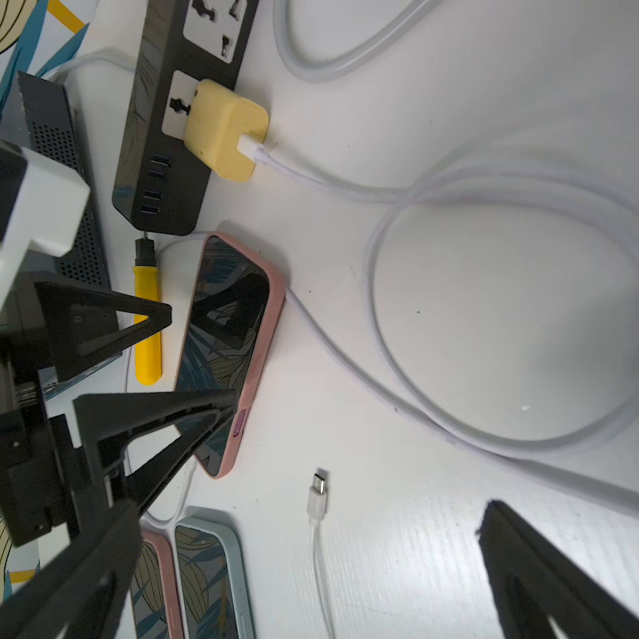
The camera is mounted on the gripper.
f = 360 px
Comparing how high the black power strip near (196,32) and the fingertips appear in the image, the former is higher.
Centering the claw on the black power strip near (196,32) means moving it 3 inches to the left and 5 inches up.
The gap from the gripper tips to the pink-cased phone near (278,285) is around 5 inches.
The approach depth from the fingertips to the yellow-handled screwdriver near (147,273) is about 9 inches.
